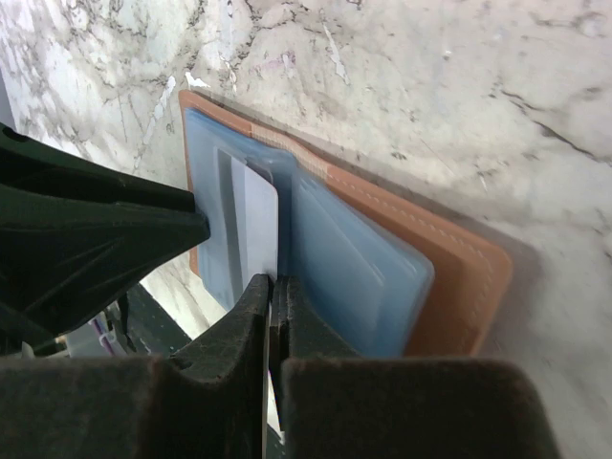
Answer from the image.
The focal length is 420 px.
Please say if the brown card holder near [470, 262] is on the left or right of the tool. Right
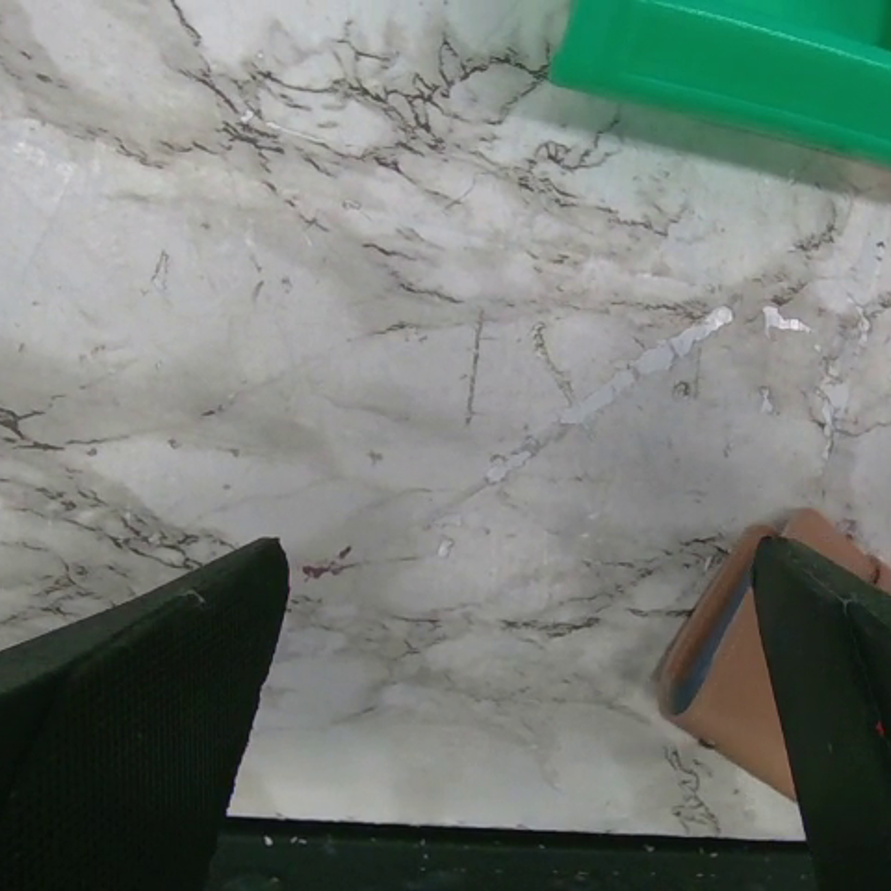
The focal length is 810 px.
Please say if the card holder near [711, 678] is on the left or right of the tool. Right
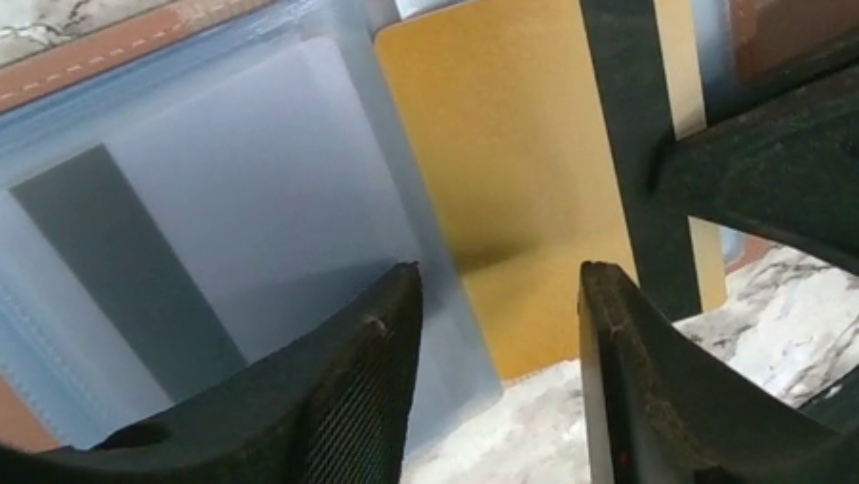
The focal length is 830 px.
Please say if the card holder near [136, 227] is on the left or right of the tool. Left
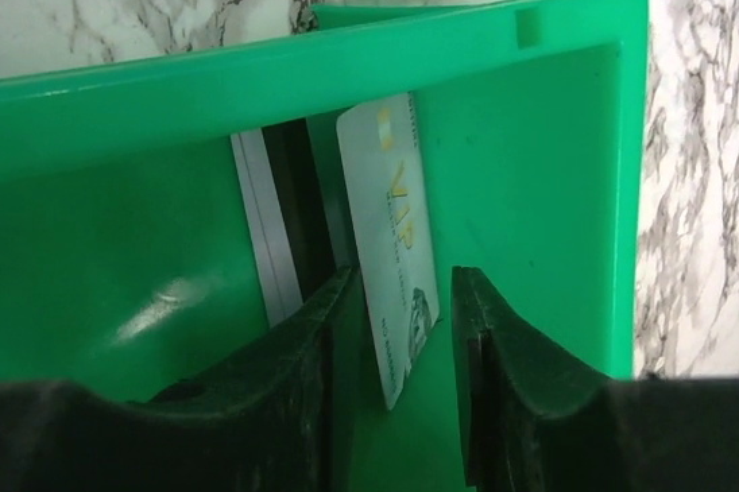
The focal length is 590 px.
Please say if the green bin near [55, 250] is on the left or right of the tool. Left
